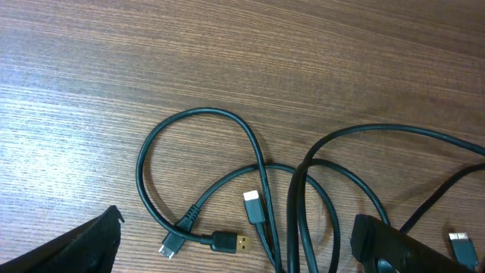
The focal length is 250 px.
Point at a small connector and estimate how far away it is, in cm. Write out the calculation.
Pixel: (253, 205)
Opposite edges: (250, 191), (258, 223)
Size in pixels = √((258 − 250)² + (223 − 191)²) = 33 px
Actual size ≈ 2.7 cm
Distance = focal length × actual size ÷ size in pixels = 250 × 2.7 ÷ 33 = 20.5 cm
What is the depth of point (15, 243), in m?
0.191
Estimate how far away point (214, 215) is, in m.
0.208
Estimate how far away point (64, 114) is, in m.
0.215
